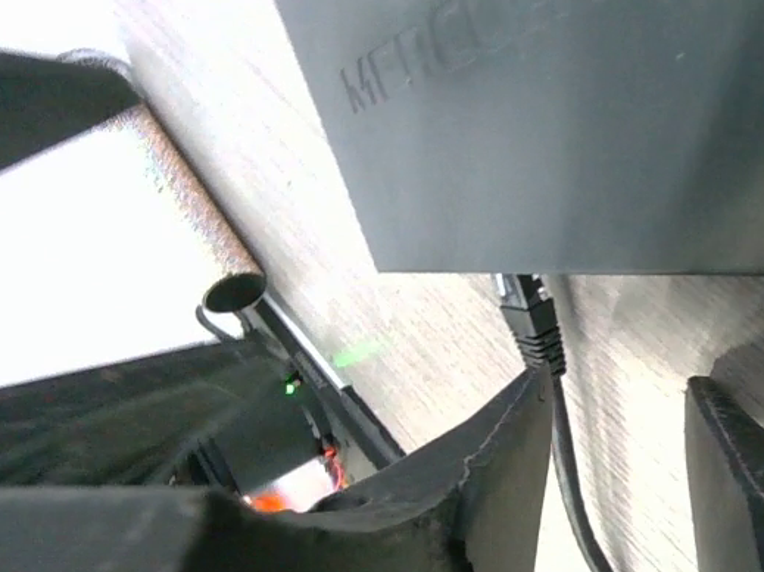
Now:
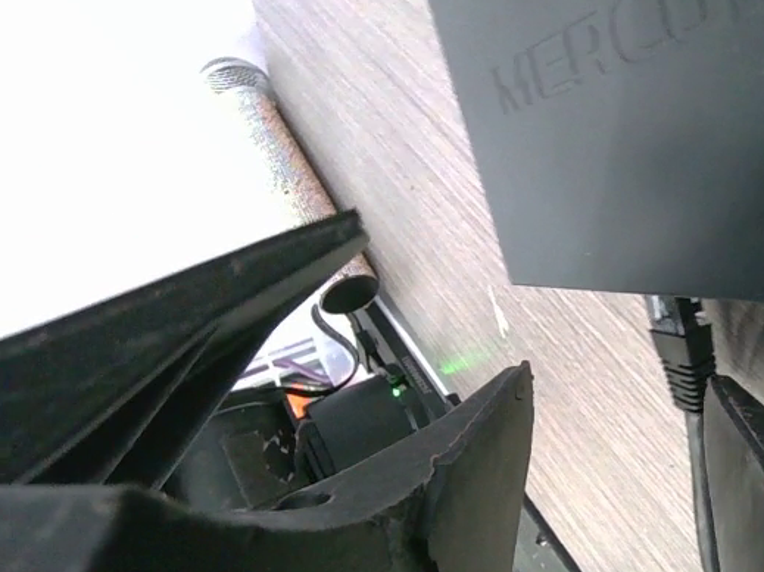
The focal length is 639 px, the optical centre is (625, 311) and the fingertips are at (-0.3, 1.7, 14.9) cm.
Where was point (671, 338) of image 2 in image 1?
[517, 313]
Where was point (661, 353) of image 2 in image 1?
[512, 327]
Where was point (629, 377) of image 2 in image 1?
[498, 353]
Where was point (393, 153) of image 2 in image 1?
[268, 149]
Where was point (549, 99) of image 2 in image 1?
[391, 99]
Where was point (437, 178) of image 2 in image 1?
[312, 174]
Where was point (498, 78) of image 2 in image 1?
[345, 79]
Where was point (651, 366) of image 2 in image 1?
[510, 341]
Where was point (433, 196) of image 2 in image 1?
[310, 191]
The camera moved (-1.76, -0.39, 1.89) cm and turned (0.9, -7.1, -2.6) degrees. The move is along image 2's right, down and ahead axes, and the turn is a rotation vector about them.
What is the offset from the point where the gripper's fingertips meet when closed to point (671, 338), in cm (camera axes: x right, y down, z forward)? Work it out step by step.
Same point in image 1: (517, 313)
Lens distortion: small
With the camera's turn undone = (517, 313) rotated by (-0.9, 7.1, 2.6) degrees = (597, 320)
Disparity in x = 597 - 671 = -74 px
Pixels from centre = 597 - 625 = -28 px
Depth = (focal length × move right - pixels from centre × move ahead) / disparity = (639 × (-1.76) - (-28) × 1.89) / (-74) = (-1124.64 - (-52.92)) / (-74) = -1071.72 / (-74) = 14.5 cm
Right of the camera = (x - centre x) × depth / focal length = (671 - 625) × 14.5 / 639 = 1.0 cm
Down from the camera = (y - centre y) × depth / focal length = (338 - 311) × 14.5 / 639 = 0.6 cm
From the fingertips = (right, down, depth) - fingertips = (1.0, 0.6, 14.5) - (-0.3, 1.7, 14.9) = (1.3, -1.1, -0.4) cm
Would the fingertips close on that exact spot? maybe
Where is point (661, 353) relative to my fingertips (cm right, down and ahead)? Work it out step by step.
Same point in image 1: (512, 327)
Lens distortion: small
With the camera's turn undone = (512, 327) rotated by (-0.9, 7.1, 2.6) degrees = (591, 333)
Disparity in x = 591 - 661 = -70 px
Pixels from centre = 591 - 625 = -34 px
Depth = (focal length × move right - pixels from centre × move ahead) / disparity = (639 × (-1.76) - (-34) × 1.89) / (-70) = (-1124.64 - (-64.26)) / (-70) = -1060.38 / (-70) = 15.1 cm
Right of the camera = (x - centre x) × depth / focal length = (661 - 625) × 15.1 / 639 = 0.9 cm
Down from the camera = (y - centre y) × depth / focal length = (353 - 311) × 15.1 / 639 = 1.0 cm
From the fingertips = (right, down, depth) - fingertips = (0.9, 1.0, 15.1) - (-0.3, 1.7, 14.9) = (1.2, -0.7, 0.2) cm
Would the fingertips close on that exact spot? maybe
